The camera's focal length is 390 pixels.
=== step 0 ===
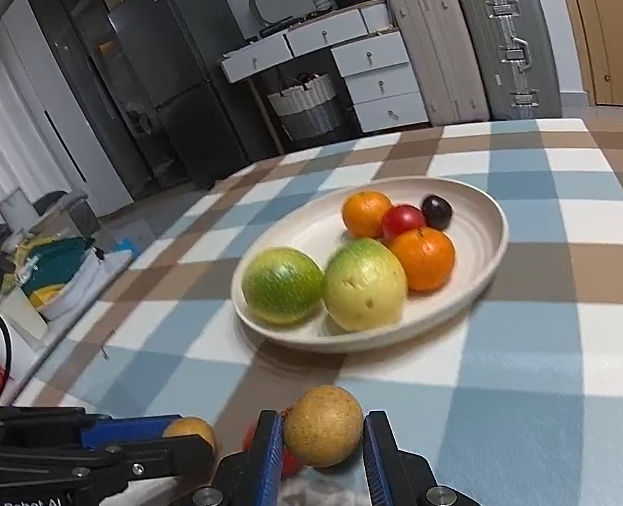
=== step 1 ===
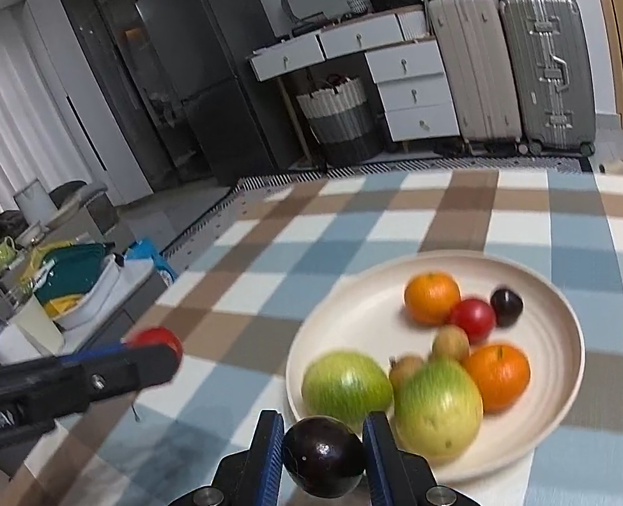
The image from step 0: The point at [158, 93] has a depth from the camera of 7 ft.
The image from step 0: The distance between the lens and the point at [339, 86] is 7 ft.
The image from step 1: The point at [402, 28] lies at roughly 5 ft from the camera.
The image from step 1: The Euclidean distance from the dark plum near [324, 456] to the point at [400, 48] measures 6 ft.
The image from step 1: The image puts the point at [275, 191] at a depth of 7 ft.
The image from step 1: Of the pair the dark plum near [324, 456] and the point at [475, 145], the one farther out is the point at [475, 145].
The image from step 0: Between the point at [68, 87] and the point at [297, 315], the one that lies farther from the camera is the point at [68, 87].
